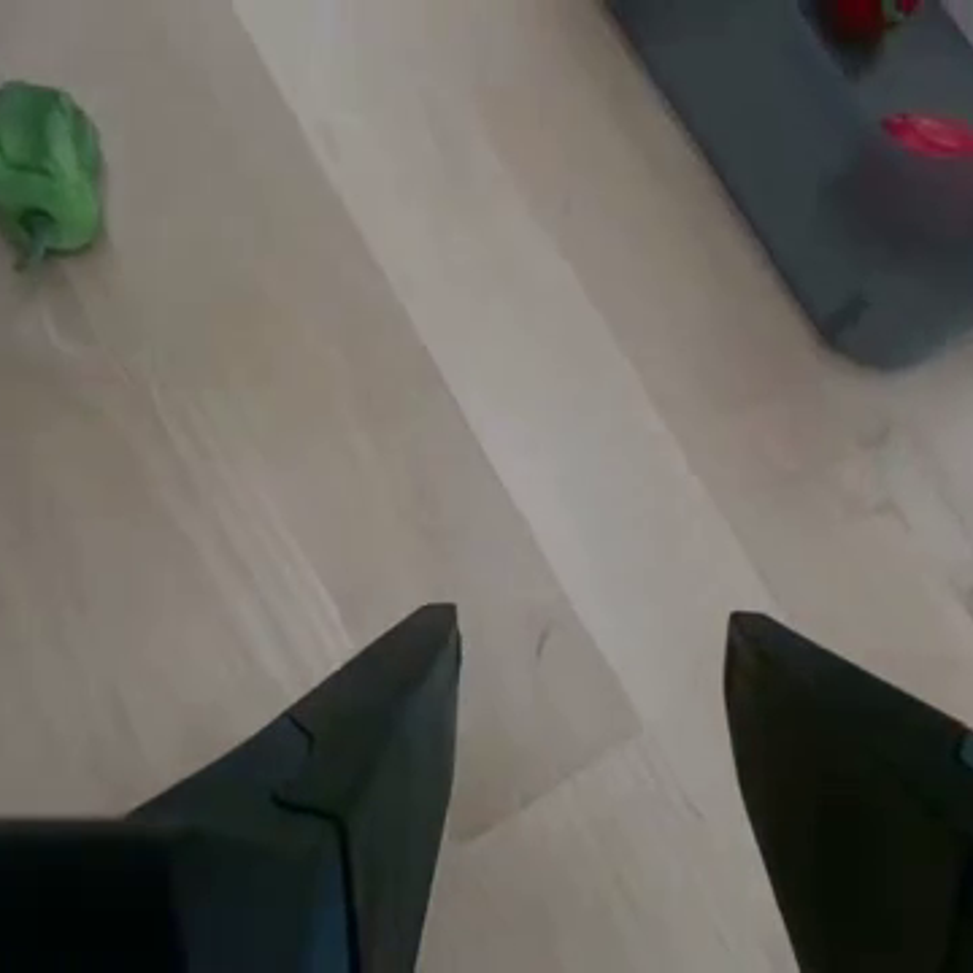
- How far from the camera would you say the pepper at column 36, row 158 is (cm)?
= 18.6
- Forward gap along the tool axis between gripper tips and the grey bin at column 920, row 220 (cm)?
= 10.7
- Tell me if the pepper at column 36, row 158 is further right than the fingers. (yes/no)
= No
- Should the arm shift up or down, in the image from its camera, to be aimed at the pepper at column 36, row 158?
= up
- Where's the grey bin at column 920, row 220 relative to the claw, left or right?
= right
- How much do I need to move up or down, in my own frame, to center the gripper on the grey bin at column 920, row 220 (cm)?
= up by 4.4
